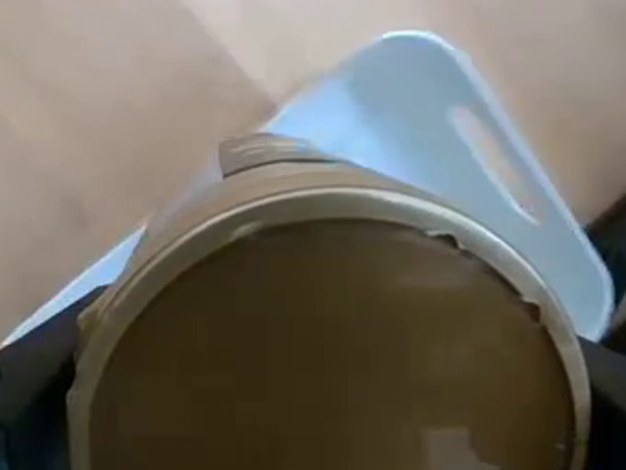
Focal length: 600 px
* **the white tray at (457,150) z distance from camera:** 294 millimeters
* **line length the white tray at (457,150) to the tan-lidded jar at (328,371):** 240 millimeters
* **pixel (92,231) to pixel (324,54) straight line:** 135 millimeters
